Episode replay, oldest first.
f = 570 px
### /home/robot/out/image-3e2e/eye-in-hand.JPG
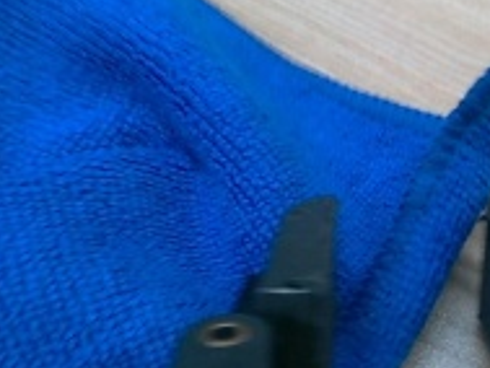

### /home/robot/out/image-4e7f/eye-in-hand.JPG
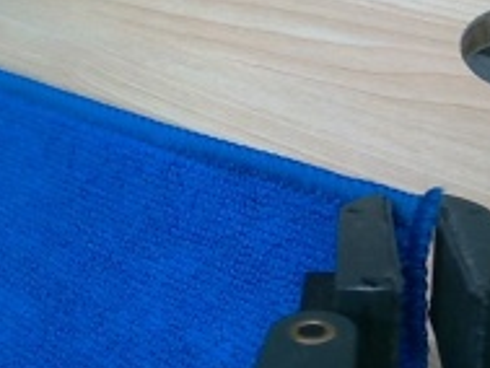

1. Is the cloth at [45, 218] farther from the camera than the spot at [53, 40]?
no
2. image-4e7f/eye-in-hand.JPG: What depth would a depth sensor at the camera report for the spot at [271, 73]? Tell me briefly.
About 8 inches from the camera.
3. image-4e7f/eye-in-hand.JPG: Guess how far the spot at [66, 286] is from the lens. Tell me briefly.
Approximately 6 inches.
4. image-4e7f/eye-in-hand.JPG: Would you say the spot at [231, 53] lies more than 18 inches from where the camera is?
no
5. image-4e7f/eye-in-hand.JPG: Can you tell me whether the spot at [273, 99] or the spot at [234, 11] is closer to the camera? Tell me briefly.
Going with the spot at [273, 99].
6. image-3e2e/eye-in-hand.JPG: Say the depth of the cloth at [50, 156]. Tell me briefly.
The cloth at [50, 156] sits about 4 inches away.
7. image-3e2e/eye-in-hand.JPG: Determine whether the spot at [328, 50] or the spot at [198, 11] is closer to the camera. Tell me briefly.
Pretty sure it's the spot at [198, 11].
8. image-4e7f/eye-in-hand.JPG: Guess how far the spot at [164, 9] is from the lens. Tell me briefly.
Around 10 inches.
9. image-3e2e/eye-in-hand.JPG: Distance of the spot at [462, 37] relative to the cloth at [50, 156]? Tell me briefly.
The distance is about 4 inches.
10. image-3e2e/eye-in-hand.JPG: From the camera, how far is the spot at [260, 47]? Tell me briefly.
It's about 5 inches away.
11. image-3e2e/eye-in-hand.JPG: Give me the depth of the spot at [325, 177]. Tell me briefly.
About 4 inches.
